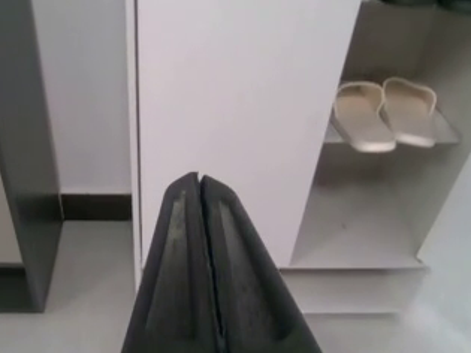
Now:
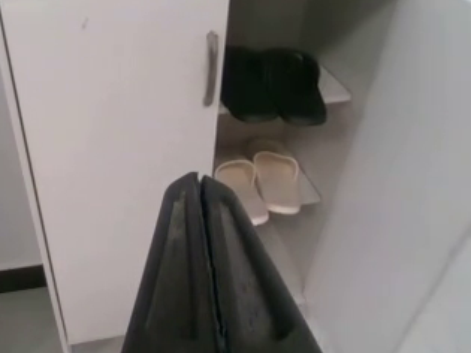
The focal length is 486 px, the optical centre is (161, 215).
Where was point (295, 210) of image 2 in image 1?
[429, 143]
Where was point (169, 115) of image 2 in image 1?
out of view
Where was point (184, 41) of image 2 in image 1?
out of view
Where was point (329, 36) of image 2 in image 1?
out of view
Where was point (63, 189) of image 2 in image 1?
[168, 62]
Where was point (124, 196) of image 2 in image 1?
[235, 83]
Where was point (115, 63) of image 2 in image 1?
out of view
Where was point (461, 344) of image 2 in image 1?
out of view
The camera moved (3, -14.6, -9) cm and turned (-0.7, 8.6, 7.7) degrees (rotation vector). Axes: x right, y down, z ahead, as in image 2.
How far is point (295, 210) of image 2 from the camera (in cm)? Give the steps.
In image 1: (429, 143)
Lens distortion: small
Corrected for the turn = (429, 143) rotated by (0.7, -8.6, -7.7) degrees = (330, 113)
Parallax in y = 113 - 210 = -97 px
Pixels from centre = 113 - 215 = -102 px
Depth = (focal length * move down - pixels from centre * move ahead) / parallax = (486 * (-14.6) - (-102) * (-9)) / (-97) = (-7095.6 - 918) / (-97) = -8013.6 / (-97) = 82.6 cm
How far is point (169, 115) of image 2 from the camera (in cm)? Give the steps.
In image 1: out of view, so can't triangulate
Depth by eye: about 60.8 cm
